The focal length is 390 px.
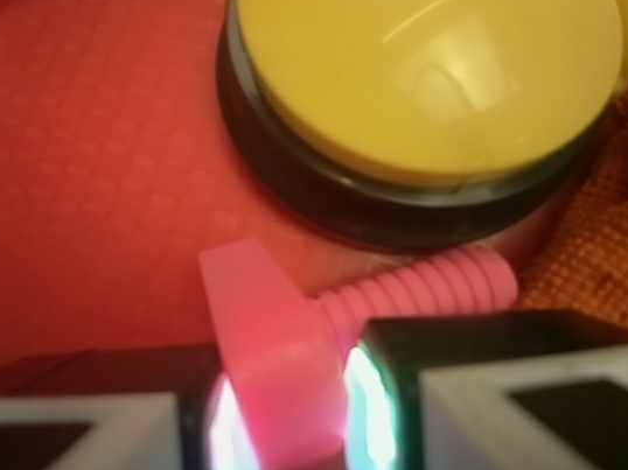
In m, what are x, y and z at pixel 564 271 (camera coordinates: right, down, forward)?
(0.043, 0.006, 0.066)

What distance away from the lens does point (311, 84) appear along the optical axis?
0.06 meters

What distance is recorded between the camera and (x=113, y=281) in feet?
0.30

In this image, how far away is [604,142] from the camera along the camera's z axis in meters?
0.08

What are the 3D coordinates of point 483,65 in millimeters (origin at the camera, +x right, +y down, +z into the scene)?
(26, -26, 59)

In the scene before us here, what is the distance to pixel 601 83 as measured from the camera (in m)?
0.06

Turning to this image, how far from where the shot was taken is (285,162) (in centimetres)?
7.3

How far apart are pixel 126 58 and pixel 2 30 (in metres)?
0.04

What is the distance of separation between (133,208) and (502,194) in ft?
0.27

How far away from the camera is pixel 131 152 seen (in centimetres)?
9.7

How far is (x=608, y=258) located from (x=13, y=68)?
0.490ft

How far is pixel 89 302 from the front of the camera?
9.0 cm

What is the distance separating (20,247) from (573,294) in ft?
0.40

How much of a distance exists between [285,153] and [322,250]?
30 millimetres

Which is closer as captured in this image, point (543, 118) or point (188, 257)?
point (543, 118)

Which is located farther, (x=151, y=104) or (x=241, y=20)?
(x=151, y=104)

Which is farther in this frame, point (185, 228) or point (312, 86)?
point (185, 228)

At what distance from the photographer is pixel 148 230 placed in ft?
0.31

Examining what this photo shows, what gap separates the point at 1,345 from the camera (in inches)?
3.44

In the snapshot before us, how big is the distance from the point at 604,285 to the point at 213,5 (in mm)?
114

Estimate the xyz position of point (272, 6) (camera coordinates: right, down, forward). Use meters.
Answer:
(-0.007, -0.039, 0.064)
